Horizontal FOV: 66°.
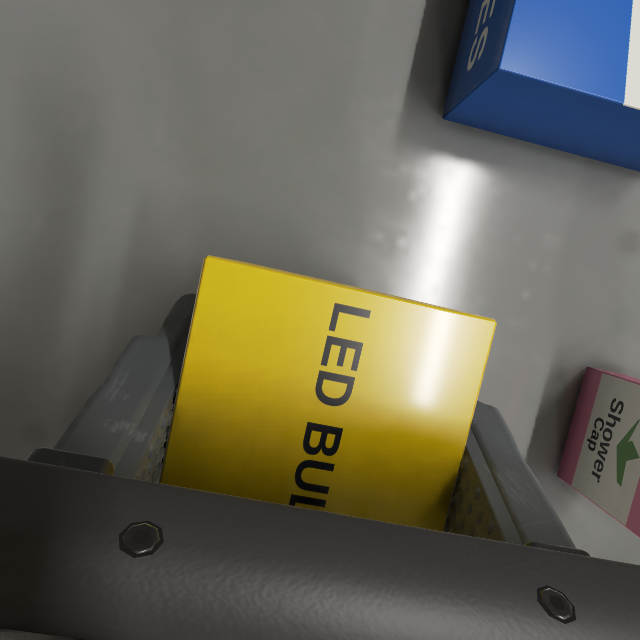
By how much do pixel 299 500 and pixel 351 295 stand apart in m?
0.045

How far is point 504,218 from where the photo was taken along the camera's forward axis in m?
0.241

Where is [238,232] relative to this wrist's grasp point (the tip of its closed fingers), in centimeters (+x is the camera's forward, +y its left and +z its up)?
(7.8, 3.6, 5.0)

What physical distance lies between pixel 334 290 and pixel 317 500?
0.045 meters

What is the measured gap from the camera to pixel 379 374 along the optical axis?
10.3cm

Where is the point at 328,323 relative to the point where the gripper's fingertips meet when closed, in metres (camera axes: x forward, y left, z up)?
(-0.052, -0.003, 0.008)

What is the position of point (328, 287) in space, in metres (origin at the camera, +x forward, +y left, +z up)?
(0.100, -0.002, 0.007)

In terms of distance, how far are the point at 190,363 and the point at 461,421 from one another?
58 millimetres

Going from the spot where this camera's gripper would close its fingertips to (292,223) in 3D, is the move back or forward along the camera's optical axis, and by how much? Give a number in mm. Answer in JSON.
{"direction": "forward", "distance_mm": 79}

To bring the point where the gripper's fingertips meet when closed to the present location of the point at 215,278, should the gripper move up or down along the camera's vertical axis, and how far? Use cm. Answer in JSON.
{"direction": "up", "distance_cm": 1.7}

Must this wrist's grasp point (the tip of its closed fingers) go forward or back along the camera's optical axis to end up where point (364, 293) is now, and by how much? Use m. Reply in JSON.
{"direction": "back", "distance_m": 0.052}

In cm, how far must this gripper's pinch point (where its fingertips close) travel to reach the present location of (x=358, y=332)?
5.2

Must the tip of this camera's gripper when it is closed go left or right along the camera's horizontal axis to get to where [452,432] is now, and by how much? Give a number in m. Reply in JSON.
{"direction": "right", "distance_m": 0.030}

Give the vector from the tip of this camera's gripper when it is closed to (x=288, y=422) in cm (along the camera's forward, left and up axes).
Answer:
(-5.1, 0.5, -1.2)

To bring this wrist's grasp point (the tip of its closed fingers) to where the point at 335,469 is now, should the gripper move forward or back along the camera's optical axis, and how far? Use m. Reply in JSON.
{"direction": "back", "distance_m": 0.049}

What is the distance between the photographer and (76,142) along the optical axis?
0.220 metres

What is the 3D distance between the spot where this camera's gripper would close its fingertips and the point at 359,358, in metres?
0.052

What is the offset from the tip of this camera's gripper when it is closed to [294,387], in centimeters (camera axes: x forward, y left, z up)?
(-5.1, 0.4, -0.5)

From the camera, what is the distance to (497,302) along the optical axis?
0.804 ft

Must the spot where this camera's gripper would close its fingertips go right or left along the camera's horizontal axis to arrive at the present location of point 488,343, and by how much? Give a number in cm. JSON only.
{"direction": "right", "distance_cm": 3.7}
